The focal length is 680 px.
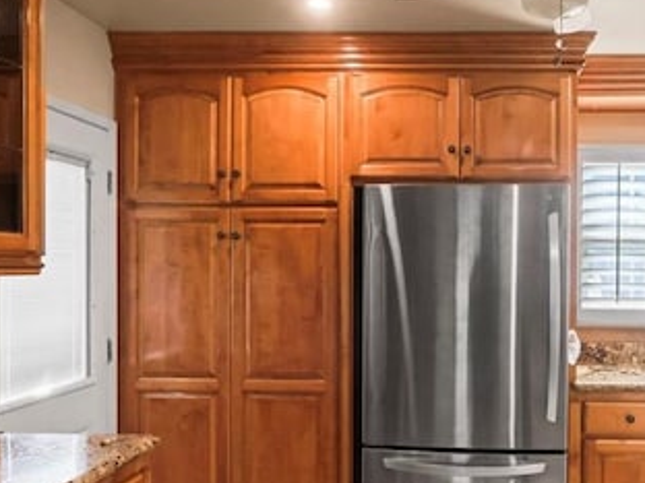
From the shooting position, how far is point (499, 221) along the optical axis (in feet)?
8.41

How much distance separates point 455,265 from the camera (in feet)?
8.48

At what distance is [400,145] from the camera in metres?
2.88

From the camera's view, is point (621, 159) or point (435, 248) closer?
point (435, 248)

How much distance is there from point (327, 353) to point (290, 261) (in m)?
0.42

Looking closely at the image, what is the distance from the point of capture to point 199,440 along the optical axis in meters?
2.97

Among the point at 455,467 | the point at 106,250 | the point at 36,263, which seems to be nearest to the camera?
the point at 36,263

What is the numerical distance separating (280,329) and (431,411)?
0.75 metres

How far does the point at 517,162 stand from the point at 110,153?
167cm

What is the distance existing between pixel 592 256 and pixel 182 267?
1972 mm

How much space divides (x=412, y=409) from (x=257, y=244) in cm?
97

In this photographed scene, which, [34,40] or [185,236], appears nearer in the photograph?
[34,40]

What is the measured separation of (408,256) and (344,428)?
2.60ft

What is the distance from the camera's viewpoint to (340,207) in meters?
2.91

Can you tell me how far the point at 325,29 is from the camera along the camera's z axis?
9.68 feet

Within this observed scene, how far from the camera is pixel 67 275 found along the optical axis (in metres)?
2.77

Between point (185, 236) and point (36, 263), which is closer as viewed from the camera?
point (36, 263)

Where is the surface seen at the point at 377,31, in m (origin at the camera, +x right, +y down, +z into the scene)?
(0.24, -0.86, 2.92)

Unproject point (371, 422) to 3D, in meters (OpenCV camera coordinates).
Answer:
(0.20, 0.72, 2.67)

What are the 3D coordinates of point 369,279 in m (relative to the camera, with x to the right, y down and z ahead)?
(0.19, 0.15, 2.71)

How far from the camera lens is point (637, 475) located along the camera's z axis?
2605 millimetres

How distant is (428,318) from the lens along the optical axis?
8.53 ft

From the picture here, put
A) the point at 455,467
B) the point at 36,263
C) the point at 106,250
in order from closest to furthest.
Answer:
the point at 36,263, the point at 455,467, the point at 106,250
